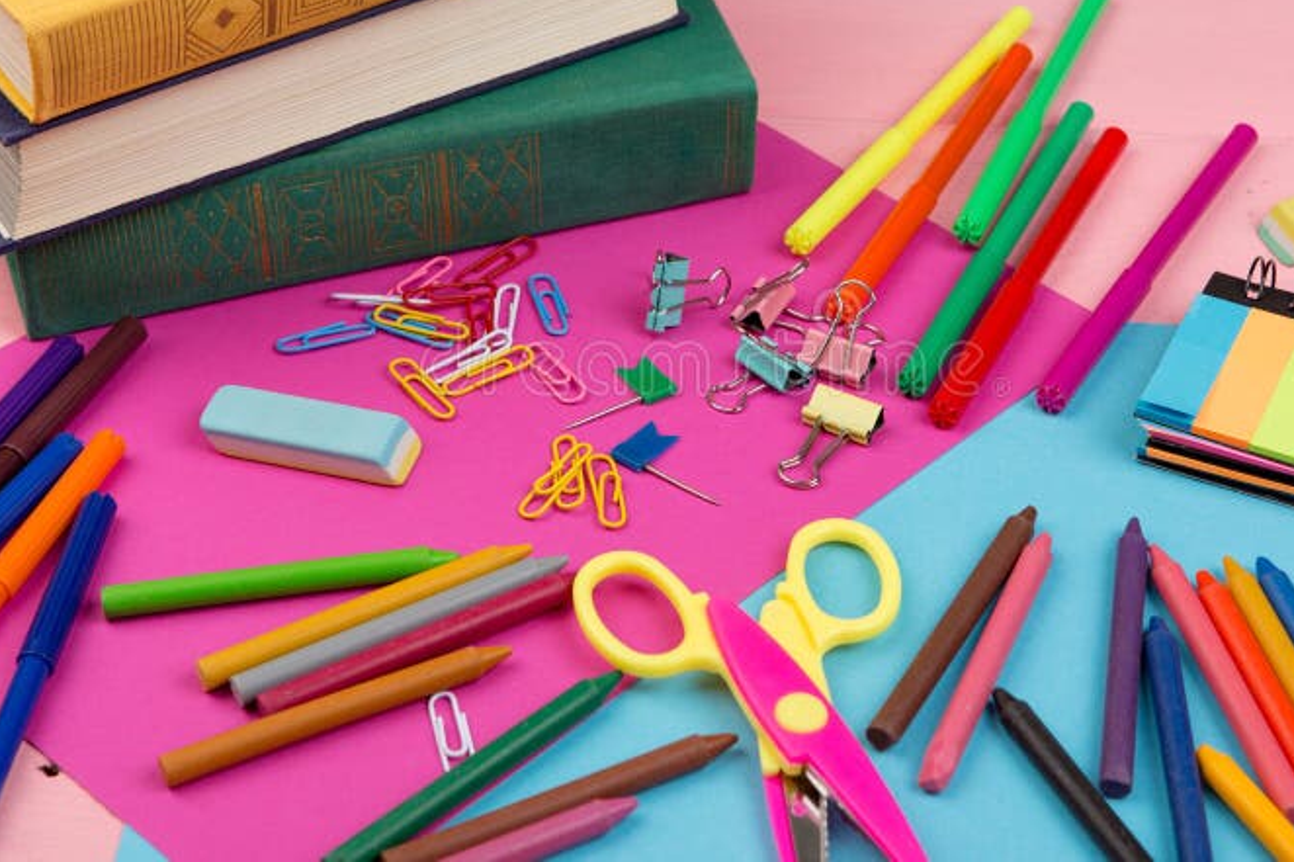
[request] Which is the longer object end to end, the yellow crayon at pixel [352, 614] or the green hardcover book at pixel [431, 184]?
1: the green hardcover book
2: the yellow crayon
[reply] 1
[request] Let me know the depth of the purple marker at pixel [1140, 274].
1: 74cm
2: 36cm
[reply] 1
